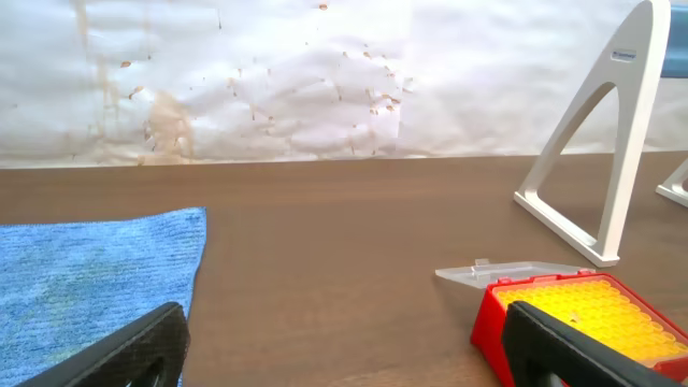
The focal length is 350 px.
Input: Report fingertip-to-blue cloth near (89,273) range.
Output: Approximately 35.2 centimeters
